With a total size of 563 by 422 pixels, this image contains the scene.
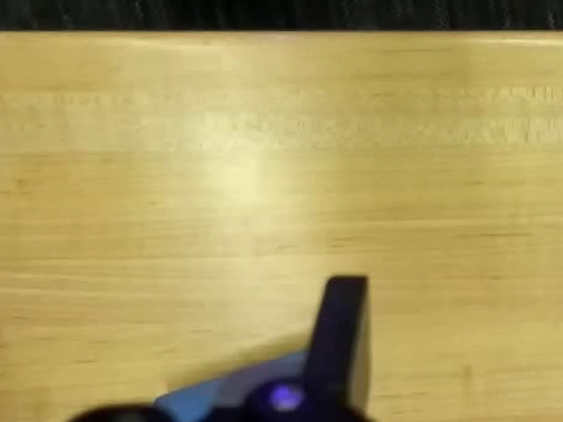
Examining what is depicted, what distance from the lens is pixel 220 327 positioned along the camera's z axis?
0.416 meters

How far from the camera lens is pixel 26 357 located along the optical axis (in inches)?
16.64

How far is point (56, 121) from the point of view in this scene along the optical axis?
0.414 metres

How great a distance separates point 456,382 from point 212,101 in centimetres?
17.4

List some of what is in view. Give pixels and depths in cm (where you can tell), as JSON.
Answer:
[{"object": "table", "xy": [520, 207], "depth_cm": 40.2}, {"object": "blue cylinder toy", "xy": [194, 402]}]

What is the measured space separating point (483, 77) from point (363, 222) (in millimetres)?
88

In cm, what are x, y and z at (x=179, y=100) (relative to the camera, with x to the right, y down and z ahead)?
(-4.4, -5.0, 41.0)

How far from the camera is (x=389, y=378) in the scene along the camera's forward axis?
41.2 centimetres

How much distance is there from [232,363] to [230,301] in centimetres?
2.9

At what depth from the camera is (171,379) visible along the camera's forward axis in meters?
0.419

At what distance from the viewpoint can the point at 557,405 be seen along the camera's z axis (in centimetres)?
40.8

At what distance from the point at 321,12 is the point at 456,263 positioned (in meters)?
0.898

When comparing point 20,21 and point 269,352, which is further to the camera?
point 20,21

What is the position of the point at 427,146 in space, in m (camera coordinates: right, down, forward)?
(0.068, -0.030, 0.403)

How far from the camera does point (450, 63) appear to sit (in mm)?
399

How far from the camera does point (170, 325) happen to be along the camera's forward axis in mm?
417

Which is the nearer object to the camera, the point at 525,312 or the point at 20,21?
the point at 525,312
